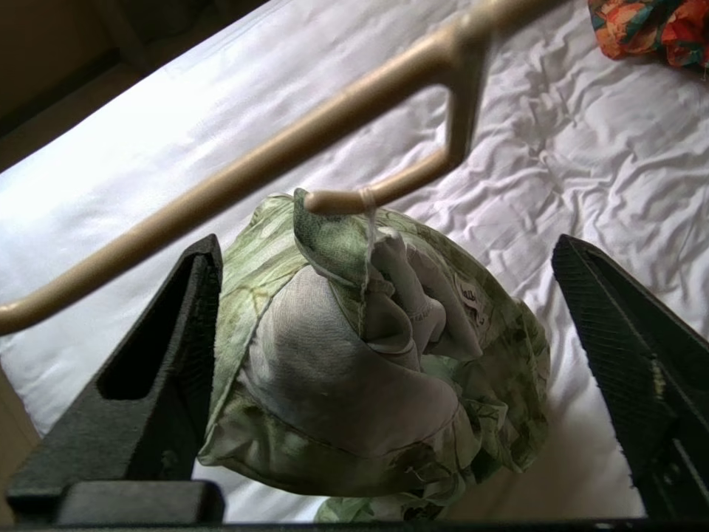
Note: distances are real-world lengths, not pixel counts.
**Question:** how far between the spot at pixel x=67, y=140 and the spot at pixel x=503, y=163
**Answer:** ~0.609 meters

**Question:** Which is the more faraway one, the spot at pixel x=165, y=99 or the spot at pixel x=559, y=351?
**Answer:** the spot at pixel x=165, y=99

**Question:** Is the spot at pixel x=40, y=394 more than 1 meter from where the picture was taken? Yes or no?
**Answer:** no

